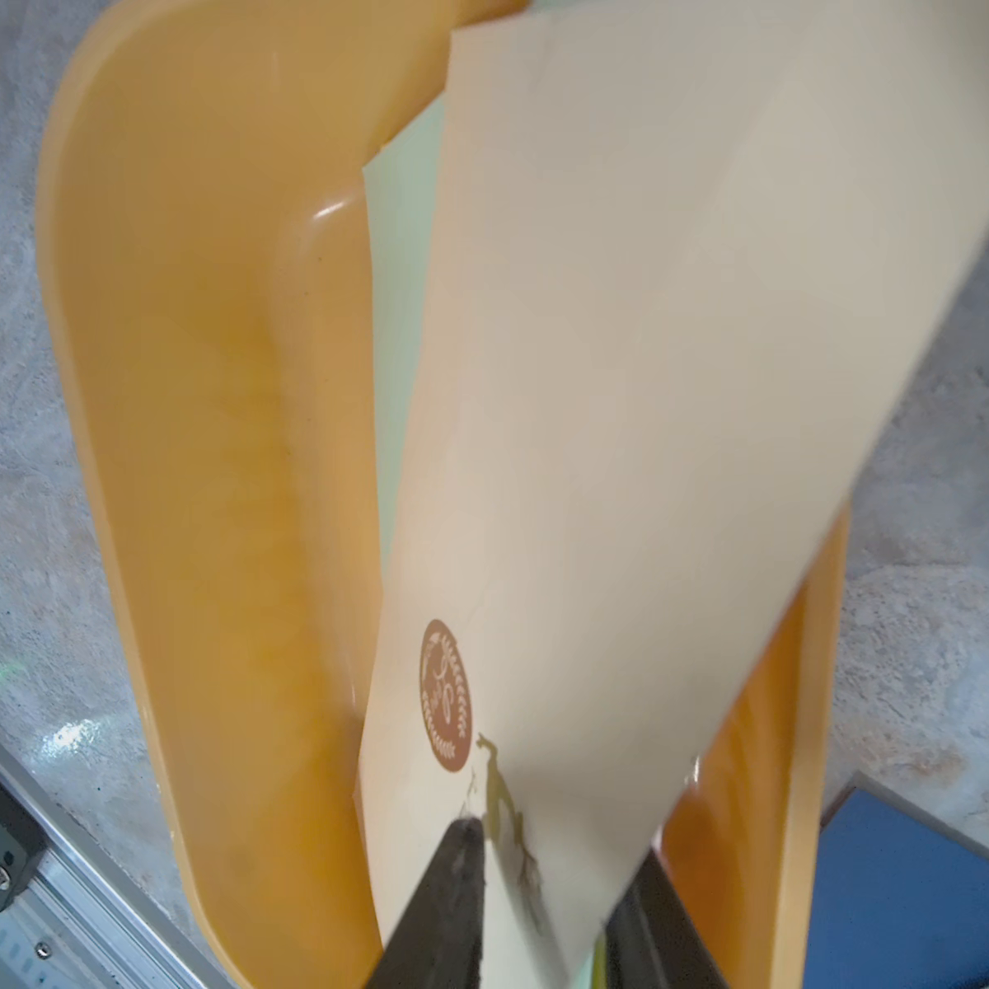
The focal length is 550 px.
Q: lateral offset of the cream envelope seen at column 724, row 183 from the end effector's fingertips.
right by 0.7 in
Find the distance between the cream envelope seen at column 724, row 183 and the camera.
2.1 in
